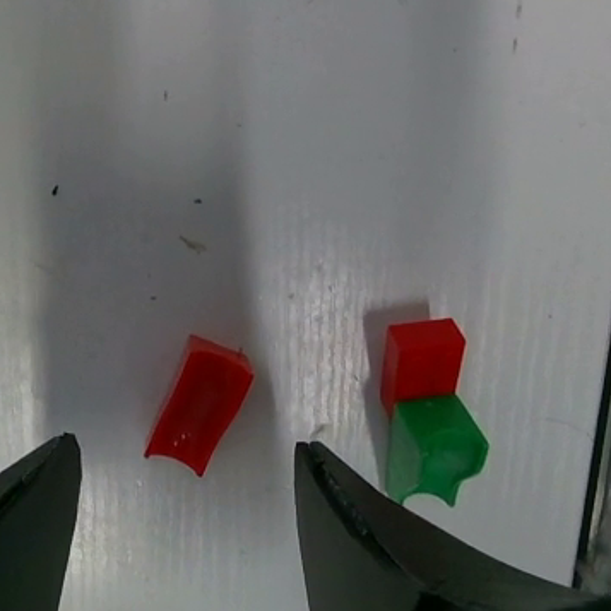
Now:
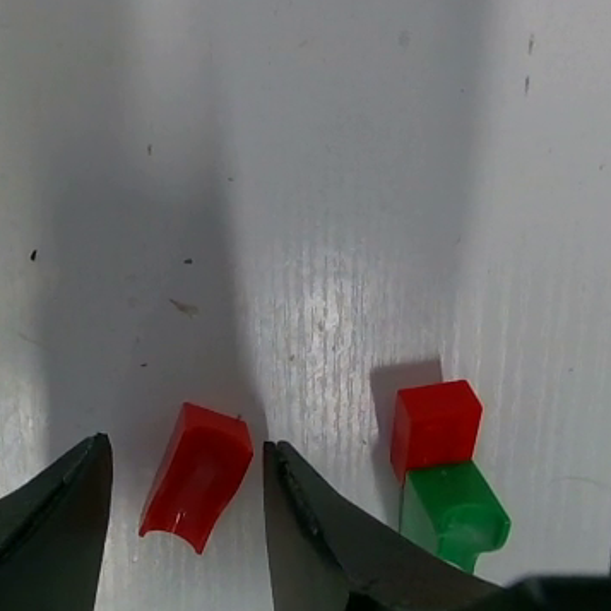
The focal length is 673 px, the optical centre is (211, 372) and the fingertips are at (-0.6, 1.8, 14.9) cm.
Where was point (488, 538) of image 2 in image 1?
[467, 463]
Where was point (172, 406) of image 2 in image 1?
[178, 338]
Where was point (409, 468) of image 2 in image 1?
[397, 399]
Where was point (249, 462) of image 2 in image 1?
[248, 387]
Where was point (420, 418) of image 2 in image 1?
[407, 352]
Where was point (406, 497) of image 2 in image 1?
[394, 426]
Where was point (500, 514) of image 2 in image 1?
[479, 440]
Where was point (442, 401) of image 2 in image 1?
[429, 337]
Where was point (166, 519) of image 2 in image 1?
[169, 443]
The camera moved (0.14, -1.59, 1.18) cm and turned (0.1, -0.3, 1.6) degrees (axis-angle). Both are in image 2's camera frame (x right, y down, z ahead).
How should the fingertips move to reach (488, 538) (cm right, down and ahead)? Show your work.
Same point in image 1: (467, 463)
Lens distortion: small
Corrected for the turn = (467, 463) rotated by (-0.1, 0.3, -1.6) degrees = (474, 457)
Parallax in y = 457 − 538 = -81 px
Pixels from centre = 457 − 372 = 85 px
Depth = (focal length × move down − pixels from centre × move ahead) ÷ parallax = (673 × (-1.59) − 85 × 1.18) ÷ (-81) = (-1070.07 − 100.3) ÷ (-81) = -1170.37 ÷ (-81) = 14.4 cm
Right of the camera = (x − centre x) × depth ÷ focal length = (488 − 211) × 14.4 ÷ 673 = 5.9 cm
Down from the camera = (y − centre y) × depth ÷ focal length = (538 − 372) × 14.4 ÷ 673 = 3.6 cm
Offset = (right, down, depth) − fingertips = (5.9, 3.6, 14.4) − (-0.6, 1.8, 14.9) = (6.5, 1.8, -0.5) cm
If I closed now, would that point be between the fingertips? no
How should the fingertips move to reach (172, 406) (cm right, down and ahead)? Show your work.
Same point in image 1: (178, 338)
Lens distortion: small
Corrected for the turn = (178, 338) rotated by (-0.1, 0.3, -1.6) degrees = (181, 340)
Parallax in y = 340 − 406 = -66 px
Pixels from centre = 340 − 372 = -32 px
Depth = (focal length × move down − pixels from centre × move ahead) ÷ parallax = (673 × (-1.59) − (-32) × 1.18) ÷ (-66) = (-1070.07 − (-37.76)) ÷ (-66) = -1032.31 ÷ (-66) = 15.6 cm
Right of the camera = (x − centre x) × depth ÷ focal length = (172 − 211) × 15.6 ÷ 673 = -0.9 cm
Down from the camera = (y − centre y) × depth ÷ focal length = (406 − 372) × 15.6 ÷ 673 = 0.8 cm
Offset = (right, down, depth) − fingertips = (-0.9, 0.8, 15.6) − (-0.6, 1.8, 14.9) = (-0.3, -1.0, 0.7) cm
If I closed now, would that point be between the fingertips? maybe
